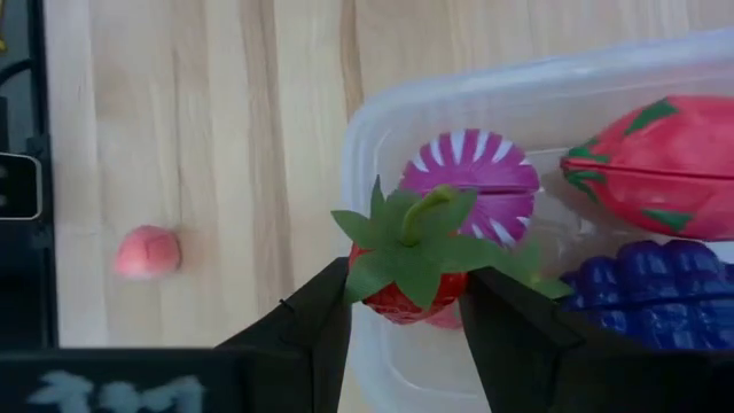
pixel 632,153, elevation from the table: 40 mm.
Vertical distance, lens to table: 178 mm.
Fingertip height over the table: 71 mm.
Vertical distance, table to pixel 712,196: 44 mm.
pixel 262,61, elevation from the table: 0 mm.
